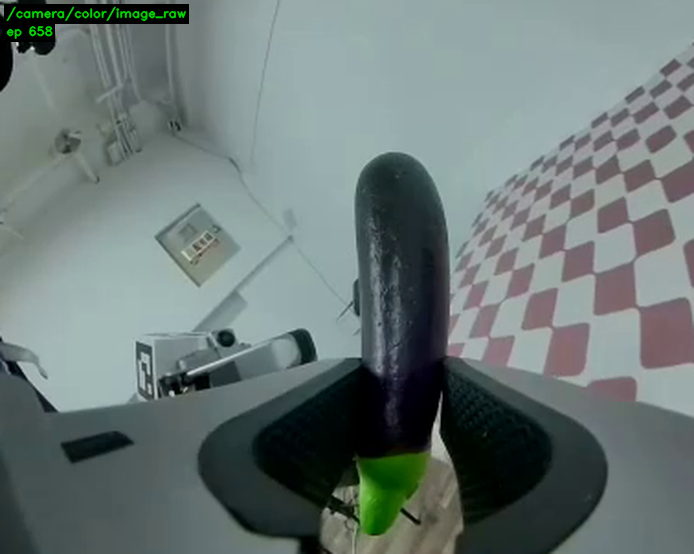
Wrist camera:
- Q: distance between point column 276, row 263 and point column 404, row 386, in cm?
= 240.1
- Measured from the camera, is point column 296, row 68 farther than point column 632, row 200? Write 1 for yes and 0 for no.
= 1
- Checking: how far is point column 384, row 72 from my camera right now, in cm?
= 94.5
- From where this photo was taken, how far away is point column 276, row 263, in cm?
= 241.6
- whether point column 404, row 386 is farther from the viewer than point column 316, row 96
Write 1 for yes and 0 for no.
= 0
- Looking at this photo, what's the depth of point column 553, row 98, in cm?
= 62.3
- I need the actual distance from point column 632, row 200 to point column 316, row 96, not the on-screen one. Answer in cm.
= 143.2
